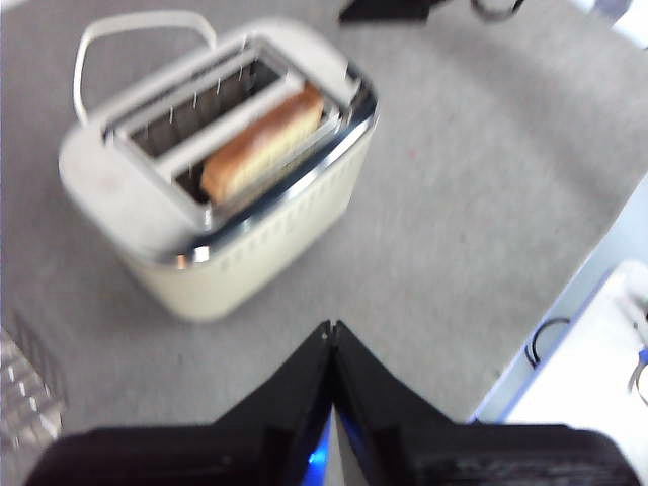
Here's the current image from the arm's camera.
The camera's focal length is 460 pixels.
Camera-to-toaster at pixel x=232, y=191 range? I'd estimate 33.9 centimeters.
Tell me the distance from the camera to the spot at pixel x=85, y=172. The camera is 33.3 centimeters from the spot at pixel x=85, y=172.
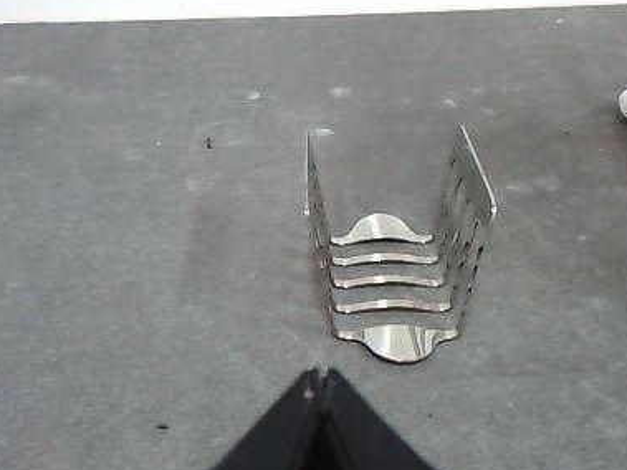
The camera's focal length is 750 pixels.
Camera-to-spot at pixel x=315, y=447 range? I'd estimate 10.9 centimeters.
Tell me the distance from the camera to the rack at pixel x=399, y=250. The camera is 37.4 centimeters from the rack at pixel x=399, y=250.
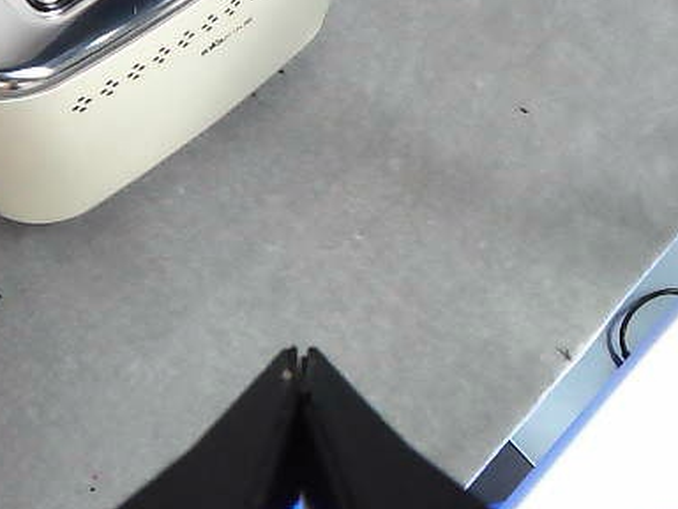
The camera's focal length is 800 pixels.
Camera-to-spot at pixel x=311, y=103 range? I'd estimate 50.6 centimeters.
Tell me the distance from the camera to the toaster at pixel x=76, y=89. The camera is 30.0 centimeters from the toaster at pixel x=76, y=89.
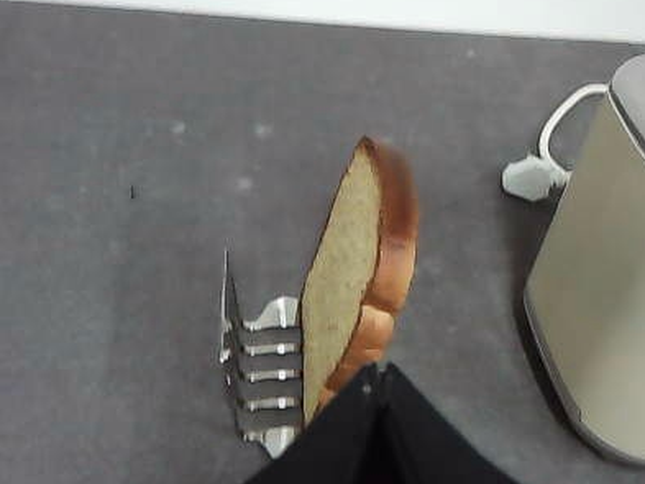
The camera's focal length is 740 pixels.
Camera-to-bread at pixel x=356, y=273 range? I'd estimate 34.2 centimeters.
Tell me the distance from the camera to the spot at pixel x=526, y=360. The camera is 45.0 centimeters from the spot at pixel x=526, y=360.
